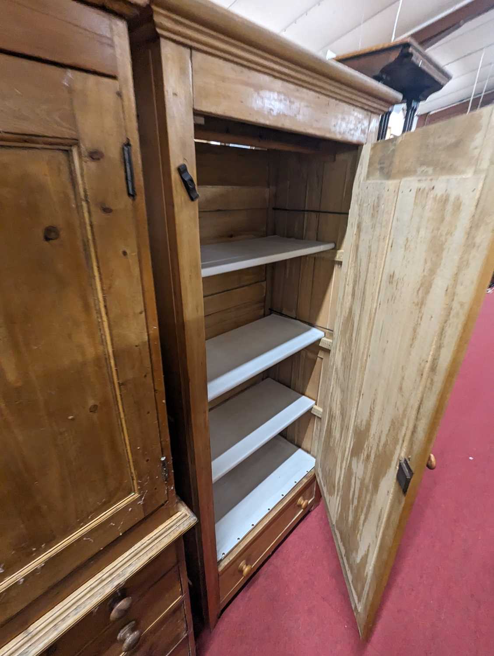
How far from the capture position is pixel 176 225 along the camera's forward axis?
0.62 meters

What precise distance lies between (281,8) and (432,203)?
1193 millimetres

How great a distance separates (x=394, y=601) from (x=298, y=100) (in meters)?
1.89

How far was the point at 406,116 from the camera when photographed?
1.42m

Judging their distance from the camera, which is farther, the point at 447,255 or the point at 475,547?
the point at 475,547

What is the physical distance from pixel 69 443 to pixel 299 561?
1.40 metres

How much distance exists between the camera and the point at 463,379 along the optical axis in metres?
2.73

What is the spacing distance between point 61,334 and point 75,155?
0.26 meters

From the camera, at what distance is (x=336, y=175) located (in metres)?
1.13

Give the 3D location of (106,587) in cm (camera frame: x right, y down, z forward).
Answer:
(-30, 55, 64)

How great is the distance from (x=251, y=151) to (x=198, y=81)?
65 cm

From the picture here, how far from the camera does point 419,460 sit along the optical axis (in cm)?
75

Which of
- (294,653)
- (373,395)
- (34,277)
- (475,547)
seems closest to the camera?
(34,277)

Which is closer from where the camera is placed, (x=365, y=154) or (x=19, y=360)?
(x=19, y=360)

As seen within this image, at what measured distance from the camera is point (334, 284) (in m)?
1.24

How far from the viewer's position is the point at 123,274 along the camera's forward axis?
1.69 feet

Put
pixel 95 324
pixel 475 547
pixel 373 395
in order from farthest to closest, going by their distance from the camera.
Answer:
pixel 475 547 > pixel 373 395 > pixel 95 324

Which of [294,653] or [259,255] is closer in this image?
[259,255]

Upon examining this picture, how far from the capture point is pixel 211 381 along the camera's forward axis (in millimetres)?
996

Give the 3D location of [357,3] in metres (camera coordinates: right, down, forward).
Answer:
(0.45, -1.31, 1.22)

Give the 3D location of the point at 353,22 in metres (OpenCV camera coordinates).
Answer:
(0.47, -1.35, 1.33)

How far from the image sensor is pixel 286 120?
2.49ft

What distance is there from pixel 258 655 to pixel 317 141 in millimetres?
1932
